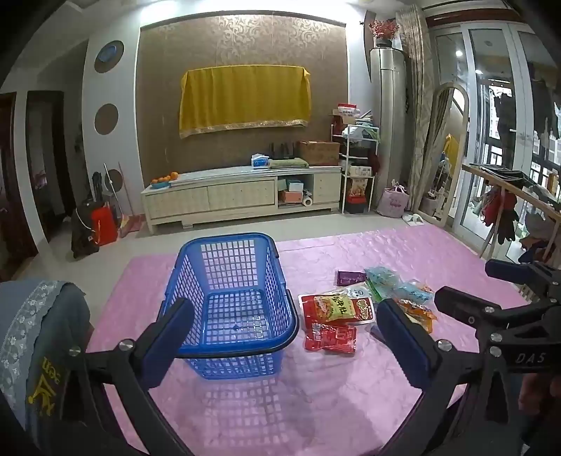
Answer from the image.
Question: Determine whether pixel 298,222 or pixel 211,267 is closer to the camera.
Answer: pixel 211,267

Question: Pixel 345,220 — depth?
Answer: 1.73 metres

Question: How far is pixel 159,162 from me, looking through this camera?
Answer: 1.63 metres

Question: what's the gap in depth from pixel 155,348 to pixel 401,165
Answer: 1.62 metres

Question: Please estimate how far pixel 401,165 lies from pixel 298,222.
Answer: 1.10 metres

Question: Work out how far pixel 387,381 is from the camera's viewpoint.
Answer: 0.26 metres

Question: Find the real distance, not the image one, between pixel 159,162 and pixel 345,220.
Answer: 1.72 metres

